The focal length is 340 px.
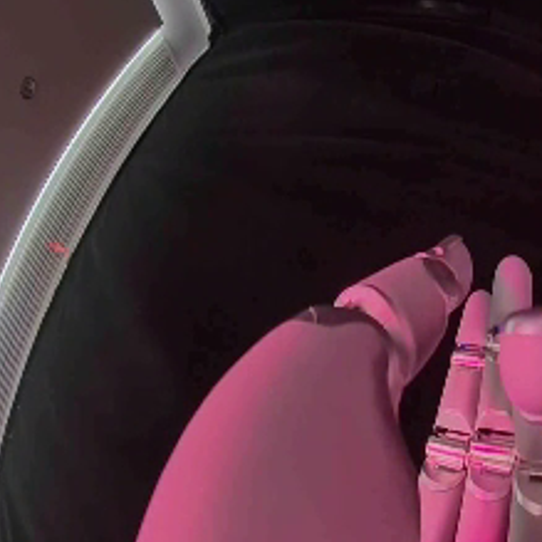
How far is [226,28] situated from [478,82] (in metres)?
1.290

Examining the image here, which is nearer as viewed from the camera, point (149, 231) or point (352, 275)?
point (352, 275)

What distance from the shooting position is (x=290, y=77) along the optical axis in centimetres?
115.3

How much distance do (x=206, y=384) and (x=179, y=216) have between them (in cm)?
47.0

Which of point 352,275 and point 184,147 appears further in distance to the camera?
point 184,147

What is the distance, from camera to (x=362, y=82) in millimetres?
980

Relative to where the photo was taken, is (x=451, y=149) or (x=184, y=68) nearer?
(x=451, y=149)

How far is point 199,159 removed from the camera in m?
1.148

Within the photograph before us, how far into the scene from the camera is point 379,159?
31.70 inches

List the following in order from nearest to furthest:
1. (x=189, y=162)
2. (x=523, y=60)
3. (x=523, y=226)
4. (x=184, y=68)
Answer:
(x=523, y=226), (x=523, y=60), (x=189, y=162), (x=184, y=68)

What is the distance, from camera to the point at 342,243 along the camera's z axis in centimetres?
74.0

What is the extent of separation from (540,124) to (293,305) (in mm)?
723

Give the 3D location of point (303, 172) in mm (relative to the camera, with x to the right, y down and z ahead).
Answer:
(77, -209, 896)

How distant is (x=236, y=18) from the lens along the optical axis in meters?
1.590

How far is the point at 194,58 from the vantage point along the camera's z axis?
162.9 cm

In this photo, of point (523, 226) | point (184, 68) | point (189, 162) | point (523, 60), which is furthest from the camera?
point (184, 68)

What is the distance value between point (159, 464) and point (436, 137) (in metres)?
0.905

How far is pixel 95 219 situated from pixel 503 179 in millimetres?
1388

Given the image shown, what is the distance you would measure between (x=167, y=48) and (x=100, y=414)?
1.313 metres

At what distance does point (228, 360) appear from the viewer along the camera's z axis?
0.738 meters

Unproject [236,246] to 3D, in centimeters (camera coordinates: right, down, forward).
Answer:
(-8.8, -5.1, 87.8)

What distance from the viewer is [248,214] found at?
91.2 centimetres

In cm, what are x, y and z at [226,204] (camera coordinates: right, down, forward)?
(-12.7, -15.0, 97.0)
